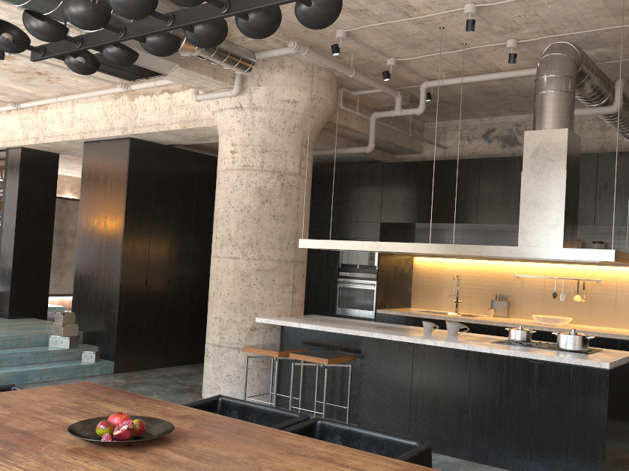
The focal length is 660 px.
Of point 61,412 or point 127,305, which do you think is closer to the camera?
point 61,412

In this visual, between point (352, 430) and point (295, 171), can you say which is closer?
point (352, 430)

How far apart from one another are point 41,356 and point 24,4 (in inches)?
189

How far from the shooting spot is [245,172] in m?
7.14

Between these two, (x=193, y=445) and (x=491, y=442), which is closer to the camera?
(x=193, y=445)

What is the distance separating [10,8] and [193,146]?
4.86 metres

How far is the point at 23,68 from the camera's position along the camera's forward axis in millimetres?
8070

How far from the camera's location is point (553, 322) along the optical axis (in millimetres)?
8149

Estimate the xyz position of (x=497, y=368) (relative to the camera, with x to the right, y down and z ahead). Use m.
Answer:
(1.48, 1.07, 5.30)

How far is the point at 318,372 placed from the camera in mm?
6797

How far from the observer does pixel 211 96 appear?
7.03 m

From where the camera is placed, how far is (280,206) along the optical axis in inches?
282

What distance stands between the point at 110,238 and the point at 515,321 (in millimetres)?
5331

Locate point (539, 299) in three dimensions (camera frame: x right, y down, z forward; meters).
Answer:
(3.04, 0.86, 8.88)

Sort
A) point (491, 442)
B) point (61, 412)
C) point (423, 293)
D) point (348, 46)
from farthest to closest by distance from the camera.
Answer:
1. point (423, 293)
2. point (348, 46)
3. point (491, 442)
4. point (61, 412)

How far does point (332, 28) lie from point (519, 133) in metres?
3.98

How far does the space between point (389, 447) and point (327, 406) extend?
3.56 m

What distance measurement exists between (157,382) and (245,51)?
4.16 metres

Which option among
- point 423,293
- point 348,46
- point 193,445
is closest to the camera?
point 193,445

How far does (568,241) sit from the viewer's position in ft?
17.9

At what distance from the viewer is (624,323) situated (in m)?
8.20

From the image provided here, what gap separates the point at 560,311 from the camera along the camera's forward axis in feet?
28.5

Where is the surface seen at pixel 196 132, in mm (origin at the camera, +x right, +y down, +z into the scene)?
(-1396, -1229, 7974)
